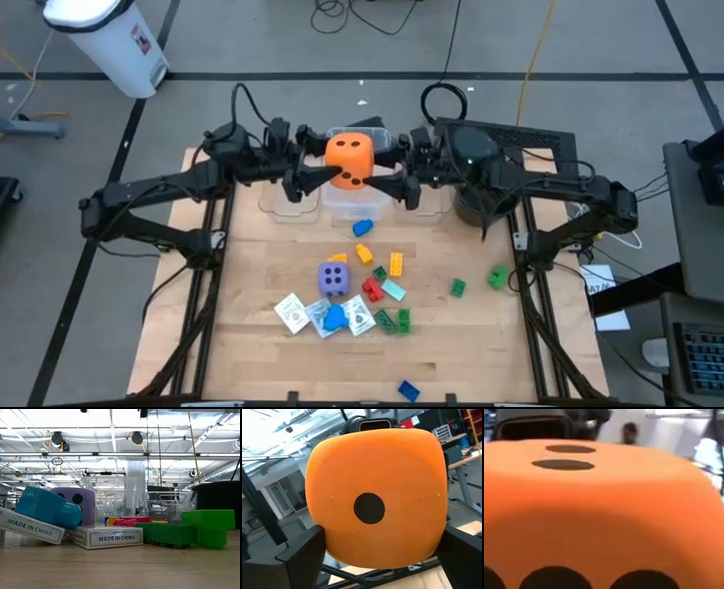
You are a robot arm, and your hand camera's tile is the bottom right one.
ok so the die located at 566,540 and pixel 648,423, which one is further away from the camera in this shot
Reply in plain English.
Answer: I think pixel 648,423.
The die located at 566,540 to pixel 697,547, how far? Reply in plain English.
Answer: My estimate is 1.0 inches.
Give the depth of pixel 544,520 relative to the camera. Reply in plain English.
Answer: Maybe 3.0 inches.
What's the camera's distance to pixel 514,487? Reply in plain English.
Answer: Roughly 3.0 inches from the viewpoint.
